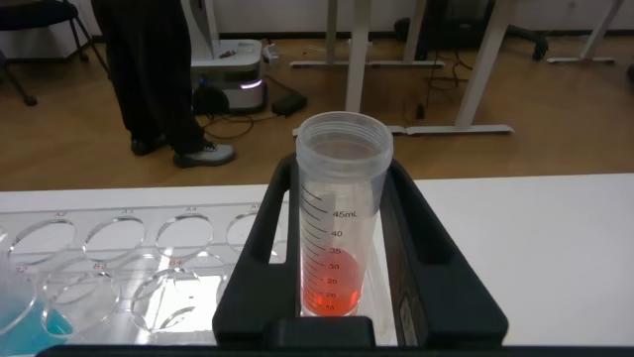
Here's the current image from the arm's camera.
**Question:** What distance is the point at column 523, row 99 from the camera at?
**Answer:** ~203.9 centimetres

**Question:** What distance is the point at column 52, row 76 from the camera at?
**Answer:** ~220.4 centimetres

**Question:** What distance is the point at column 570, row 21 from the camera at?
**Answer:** ~302.7 centimetres

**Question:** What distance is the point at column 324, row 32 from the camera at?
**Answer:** ~298.8 centimetres

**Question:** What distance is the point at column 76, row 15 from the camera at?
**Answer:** ~194.2 centimetres

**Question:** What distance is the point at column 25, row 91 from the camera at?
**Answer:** ~202.4 centimetres

